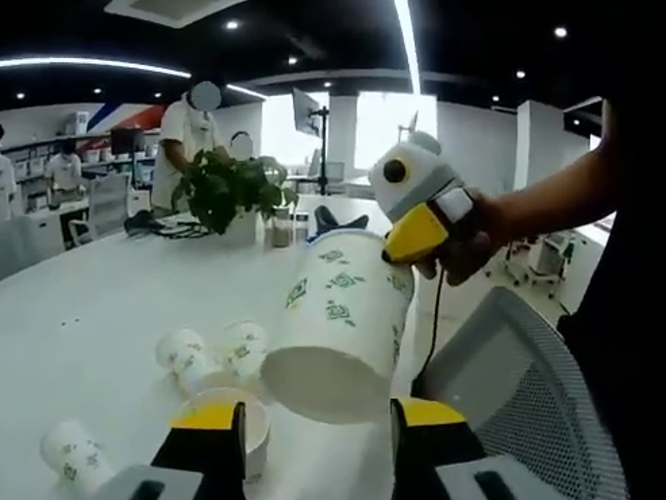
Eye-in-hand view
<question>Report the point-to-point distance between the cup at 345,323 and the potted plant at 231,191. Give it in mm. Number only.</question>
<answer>753</answer>
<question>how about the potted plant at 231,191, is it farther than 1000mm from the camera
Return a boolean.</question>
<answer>False</answer>
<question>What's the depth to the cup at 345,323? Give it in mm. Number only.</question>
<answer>103</answer>
